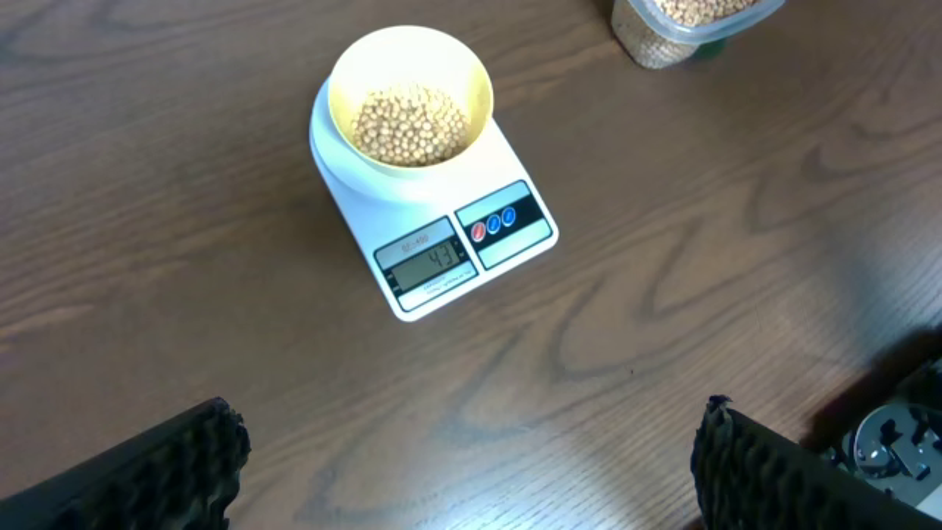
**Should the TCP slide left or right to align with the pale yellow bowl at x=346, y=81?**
Left.

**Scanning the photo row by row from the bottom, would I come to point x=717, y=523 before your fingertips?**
Yes.

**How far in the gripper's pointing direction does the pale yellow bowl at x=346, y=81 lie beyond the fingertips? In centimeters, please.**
Approximately 31.1 centimeters.

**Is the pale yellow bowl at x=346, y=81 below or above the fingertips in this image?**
Above.

